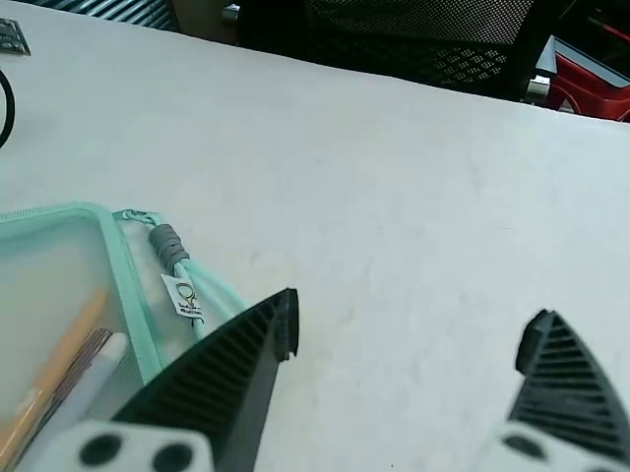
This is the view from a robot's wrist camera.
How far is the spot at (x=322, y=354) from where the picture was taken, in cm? 25.3
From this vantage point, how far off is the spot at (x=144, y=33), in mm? 480
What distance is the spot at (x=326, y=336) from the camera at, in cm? 25.9
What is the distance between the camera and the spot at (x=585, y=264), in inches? 11.6
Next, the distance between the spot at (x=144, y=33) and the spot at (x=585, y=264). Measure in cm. 46.5
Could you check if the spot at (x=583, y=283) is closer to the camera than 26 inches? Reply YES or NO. YES.
